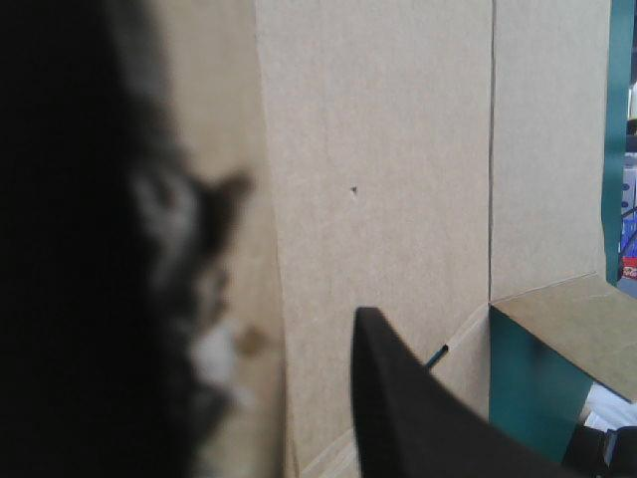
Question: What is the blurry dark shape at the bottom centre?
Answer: Probably a gripper finger

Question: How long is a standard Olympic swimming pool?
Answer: 50 metres

Question: how much further is the board near (x=378, y=149) than point (x=83, y=132) from the cam
Give it in metres.
Answer: The board near (x=378, y=149) is 0.095 meters farther back.

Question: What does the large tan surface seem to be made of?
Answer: It seems to be made of cardboard or a similar brown fibreboard.

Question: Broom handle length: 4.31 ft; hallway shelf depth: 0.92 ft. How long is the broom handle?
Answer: 4.31 ft

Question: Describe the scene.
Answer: A tan, cardboard-like surface with a dark seam fills much of the view, with teal surfaces at the right. A large, dark, blurry shape covers the left side, and another dark shape rises from the bottom. Some small, colourful items are partly visible at the far right edge.

